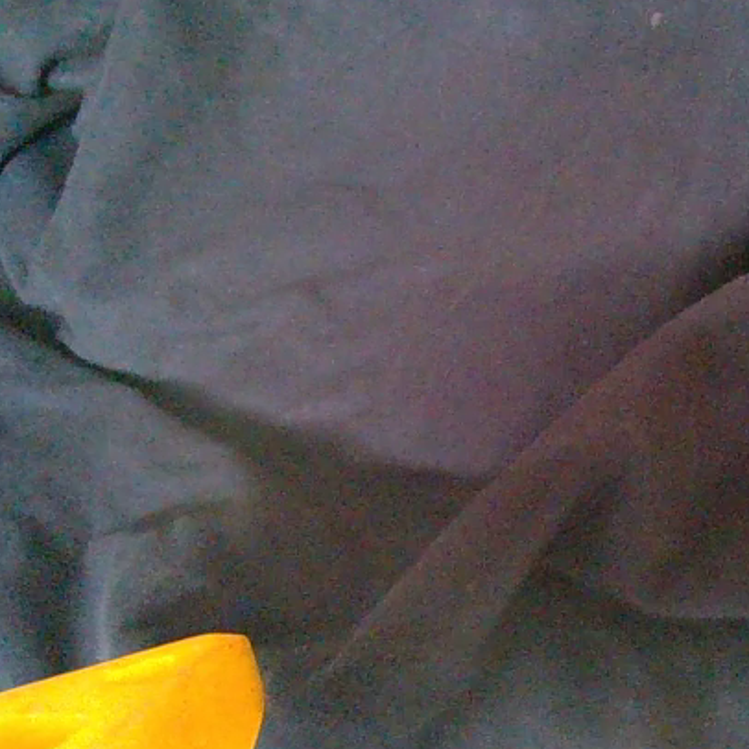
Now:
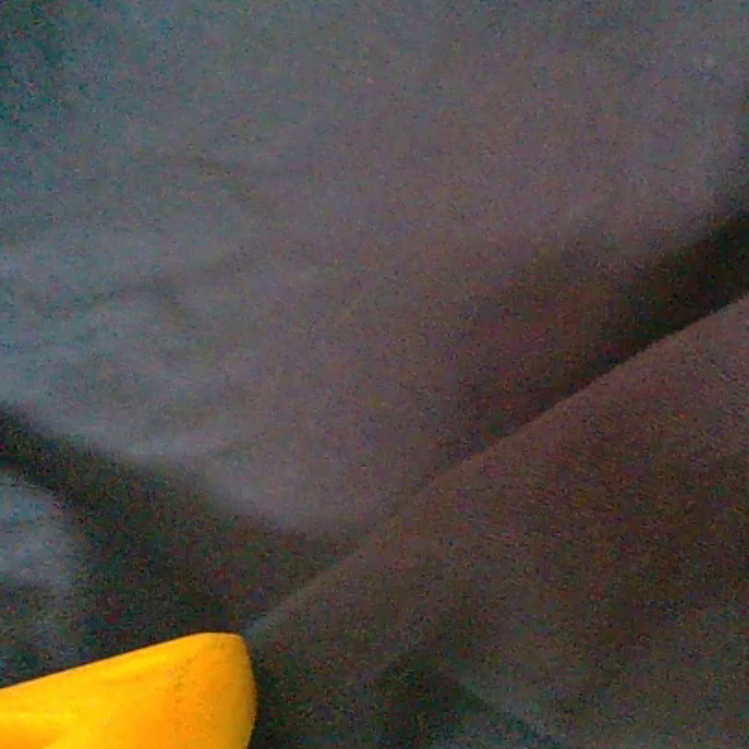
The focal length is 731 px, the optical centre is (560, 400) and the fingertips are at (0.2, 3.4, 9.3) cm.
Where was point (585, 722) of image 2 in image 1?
[670, 592]
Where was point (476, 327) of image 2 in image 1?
[562, 308]
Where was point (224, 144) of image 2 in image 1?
[362, 169]
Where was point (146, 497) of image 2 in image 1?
[300, 448]
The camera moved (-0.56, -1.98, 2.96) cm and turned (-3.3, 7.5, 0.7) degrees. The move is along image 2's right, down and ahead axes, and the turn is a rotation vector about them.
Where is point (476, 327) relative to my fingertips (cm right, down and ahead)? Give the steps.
Same point in image 1: (562, 308)
Lens distortion: small
Corrected for the turn = (562, 308) rotated by (3.3, -7.5, -0.7) degrees = (464, 264)
Shift in y = 264 - 327 = -63 px
Pixels from centre = 264 - 400 = -136 px
Depth = (focal length * move down - pixels from centre * move ahead) / shift = (731 * (-1.98) - (-136) * 2.96) / (-63) = (-1447.38 - (-402.56)) / (-63) = -1044.82 / (-63) = 16.6 cm
Right of the camera = (x - centre x) * depth / focal length = (476 - 560) * 16.6 / 731 = -1.9 cm
Down from the camera = (y - centre y) * depth / focal length = (327 - 400) * 16.6 / 731 = -1.7 cm
Offset = (right, down, depth) - fingertips = (-1.9, -1.7, 16.6) - (0.2, 3.4, 9.3) = (-2.1, -5.1, 7.3) cm
Between the fingers? no
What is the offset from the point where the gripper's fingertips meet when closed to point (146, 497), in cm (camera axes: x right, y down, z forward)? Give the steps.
Same point in image 1: (300, 448)
Lens distortion: small
Corrected for the turn = (300, 448) rotated by (3.3, -7.5, -0.7) degrees = (187, 411)
Shift in y = 411 - 497 = -86 px
Pixels from centre = 411 - 400 = 11 px
Depth = (focal length * move down - pixels from centre * move ahead) / shift = (731 * (-1.98) - 11 * 2.96) / (-86) = (-1447.38 - 32.56) / (-86) = -1479.94 / (-86) = 17.2 cm
Right of the camera = (x - centre x) * depth / focal length = (146 - 560) * 17.2 / 731 = -9.7 cm
Down from the camera = (y - centre y) * depth / focal length = (497 - 400) * 17.2 / 731 = 2.3 cm
Offset = (right, down, depth) - fingertips = (-9.7, 2.3, 17.2) - (0.2, 3.4, 9.3) = (-9.9, -1.1, 7.9) cm
Between the fingers? no
